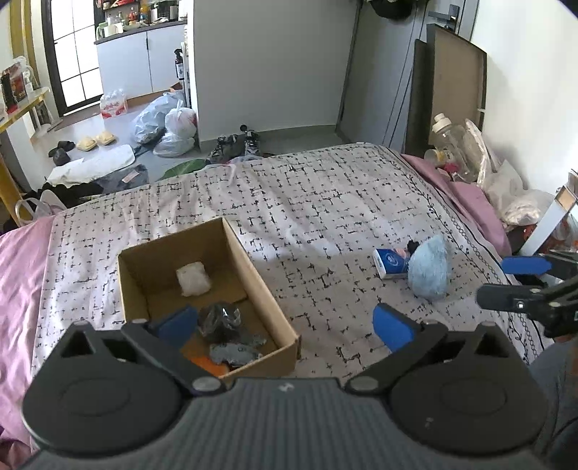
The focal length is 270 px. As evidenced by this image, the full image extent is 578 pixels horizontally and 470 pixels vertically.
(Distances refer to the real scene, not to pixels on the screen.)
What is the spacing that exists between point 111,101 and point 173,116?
3.701 feet

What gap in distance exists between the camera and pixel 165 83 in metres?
2.017

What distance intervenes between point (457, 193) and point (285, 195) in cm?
45.4

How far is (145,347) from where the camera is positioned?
7.3cm

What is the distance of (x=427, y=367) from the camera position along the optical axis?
2.41 inches

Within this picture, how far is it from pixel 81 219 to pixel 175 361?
22.45 inches

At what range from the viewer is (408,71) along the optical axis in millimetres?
1023

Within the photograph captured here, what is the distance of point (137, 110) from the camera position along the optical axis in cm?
190.6

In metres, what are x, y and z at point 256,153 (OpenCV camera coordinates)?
(-0.154, -0.480, 1.396)

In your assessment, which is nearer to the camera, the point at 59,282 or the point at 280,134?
the point at 59,282

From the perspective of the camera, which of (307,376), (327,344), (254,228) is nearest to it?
(307,376)

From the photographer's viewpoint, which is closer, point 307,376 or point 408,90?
point 307,376

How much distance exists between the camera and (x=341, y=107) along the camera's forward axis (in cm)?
162.1

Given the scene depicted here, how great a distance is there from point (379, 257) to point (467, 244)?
0.766 feet

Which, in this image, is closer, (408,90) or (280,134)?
(408,90)

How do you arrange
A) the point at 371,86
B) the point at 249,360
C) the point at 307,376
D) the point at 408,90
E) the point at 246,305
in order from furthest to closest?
the point at 371,86 → the point at 408,90 → the point at 246,305 → the point at 307,376 → the point at 249,360

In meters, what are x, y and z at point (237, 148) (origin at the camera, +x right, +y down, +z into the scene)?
(-0.264, -0.517, 1.405)

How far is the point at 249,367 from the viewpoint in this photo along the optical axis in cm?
21.8

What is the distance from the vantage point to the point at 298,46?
121.7 centimetres

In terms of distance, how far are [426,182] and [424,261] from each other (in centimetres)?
31.1

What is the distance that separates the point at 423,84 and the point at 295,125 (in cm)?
108.9

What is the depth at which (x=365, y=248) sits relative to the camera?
1.530 ft

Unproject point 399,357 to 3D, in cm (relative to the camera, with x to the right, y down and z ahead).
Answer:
(3.4, 3.4, 7.1)
